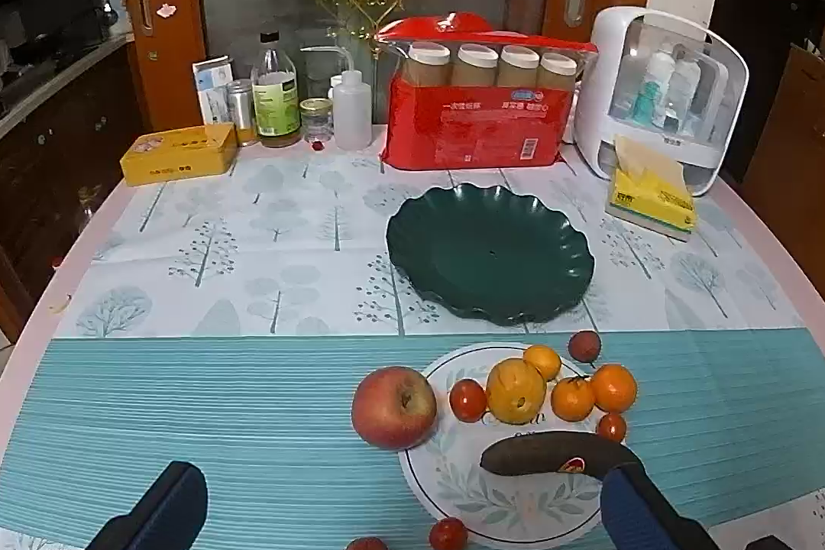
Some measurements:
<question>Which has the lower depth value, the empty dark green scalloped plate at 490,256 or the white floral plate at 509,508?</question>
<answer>white floral plate</answer>
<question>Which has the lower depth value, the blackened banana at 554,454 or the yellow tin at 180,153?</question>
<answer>blackened banana</answer>
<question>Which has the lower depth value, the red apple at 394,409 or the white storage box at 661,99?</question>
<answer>red apple</answer>
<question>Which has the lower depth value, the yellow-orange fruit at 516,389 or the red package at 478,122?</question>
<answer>yellow-orange fruit</answer>
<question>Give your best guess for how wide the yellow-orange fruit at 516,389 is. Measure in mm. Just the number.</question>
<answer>50</answer>
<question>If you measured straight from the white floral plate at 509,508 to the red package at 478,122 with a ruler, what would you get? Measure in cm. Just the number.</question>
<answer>52</answer>
